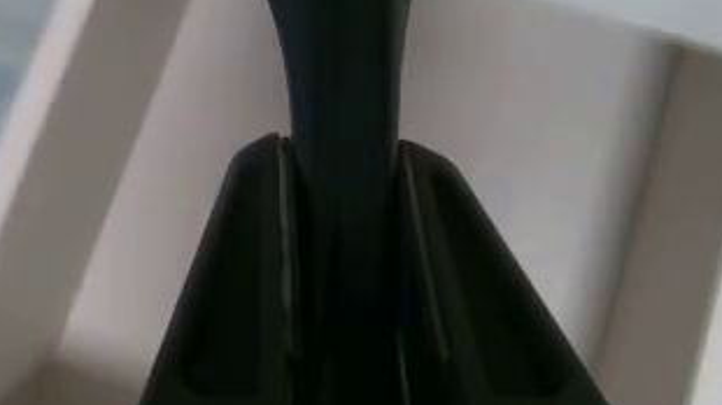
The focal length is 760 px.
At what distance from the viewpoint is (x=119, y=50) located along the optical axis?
42.2 centimetres

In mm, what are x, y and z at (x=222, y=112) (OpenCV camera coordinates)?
(-93, -60, 498)

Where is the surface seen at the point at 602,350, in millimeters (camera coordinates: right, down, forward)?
(150, 93, 498)

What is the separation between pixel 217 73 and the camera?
19.37 inches

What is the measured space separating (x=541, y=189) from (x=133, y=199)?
0.891 ft

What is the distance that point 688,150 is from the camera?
0.458 m

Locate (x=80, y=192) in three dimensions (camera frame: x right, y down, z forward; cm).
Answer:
(-16.6, -0.6, 43.3)

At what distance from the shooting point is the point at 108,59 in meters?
0.413

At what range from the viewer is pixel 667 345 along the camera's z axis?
414 millimetres

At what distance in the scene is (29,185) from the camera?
0.372 meters

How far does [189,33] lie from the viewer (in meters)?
0.491

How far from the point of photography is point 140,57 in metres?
0.449

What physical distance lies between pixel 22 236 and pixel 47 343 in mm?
97

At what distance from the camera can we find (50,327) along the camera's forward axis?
1.463 feet
